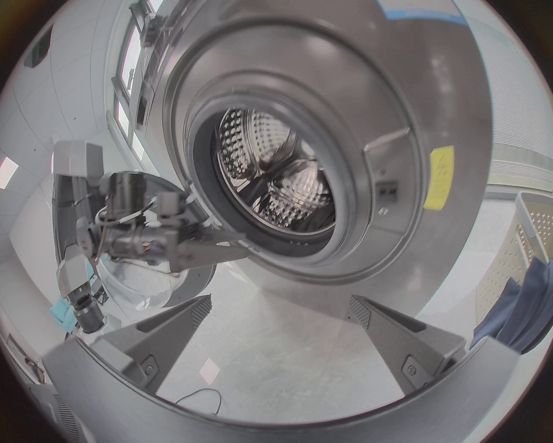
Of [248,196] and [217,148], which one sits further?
[248,196]

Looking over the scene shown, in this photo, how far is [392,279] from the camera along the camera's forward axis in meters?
0.18

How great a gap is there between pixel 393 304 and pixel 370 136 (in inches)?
11.97

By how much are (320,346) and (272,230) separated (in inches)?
15.98

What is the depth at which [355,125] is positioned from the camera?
4.02 inches

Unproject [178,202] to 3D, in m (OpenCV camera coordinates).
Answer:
(-0.129, -0.024, 0.174)

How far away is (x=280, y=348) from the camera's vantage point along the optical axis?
420mm

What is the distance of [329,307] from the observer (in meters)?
0.39

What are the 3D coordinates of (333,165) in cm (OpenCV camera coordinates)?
(5.4, -5.3, 13.4)

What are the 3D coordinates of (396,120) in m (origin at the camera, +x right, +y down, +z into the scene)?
(0.088, -0.074, 0.079)

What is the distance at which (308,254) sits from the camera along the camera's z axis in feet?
0.91

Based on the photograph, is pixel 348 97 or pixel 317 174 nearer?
pixel 348 97

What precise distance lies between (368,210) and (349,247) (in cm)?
7.0

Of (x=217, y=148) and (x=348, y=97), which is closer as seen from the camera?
(x=348, y=97)

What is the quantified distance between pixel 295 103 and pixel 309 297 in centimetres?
44.7

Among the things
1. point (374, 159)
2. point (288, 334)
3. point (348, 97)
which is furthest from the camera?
point (288, 334)

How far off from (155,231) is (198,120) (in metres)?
0.16

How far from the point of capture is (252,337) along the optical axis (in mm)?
486

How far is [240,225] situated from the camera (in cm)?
38.2

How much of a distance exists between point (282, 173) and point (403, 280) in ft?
1.62

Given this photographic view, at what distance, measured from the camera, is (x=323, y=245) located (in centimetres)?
26.8

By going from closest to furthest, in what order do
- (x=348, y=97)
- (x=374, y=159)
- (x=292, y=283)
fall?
(x=348, y=97) < (x=374, y=159) < (x=292, y=283)

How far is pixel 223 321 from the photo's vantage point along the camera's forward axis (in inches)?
23.02
